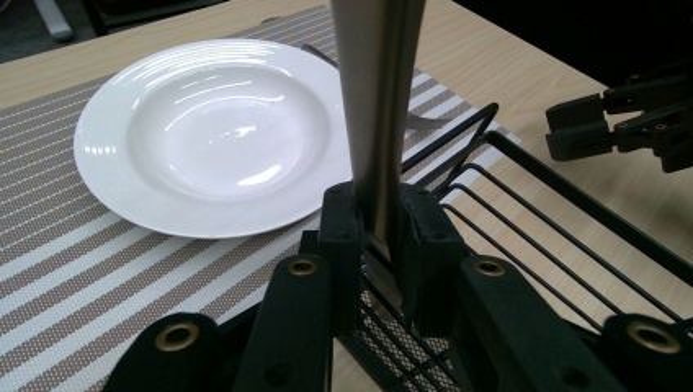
| camera-to-point at (x=590, y=280) distance | 261 mm |
| the point at (x=509, y=115) range from camera | 365 mm |
| the point at (x=18, y=43) camera depth | 1288 mm |
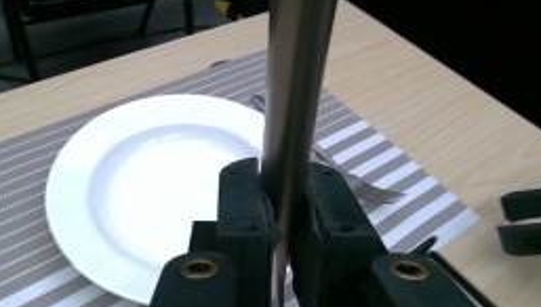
| camera-to-point at (x=299, y=59) distance | 69 mm |
| the knife @ (x=304, y=59) range from camera | 69 mm |
| the point at (x=70, y=9) camera depth | 1016 mm |
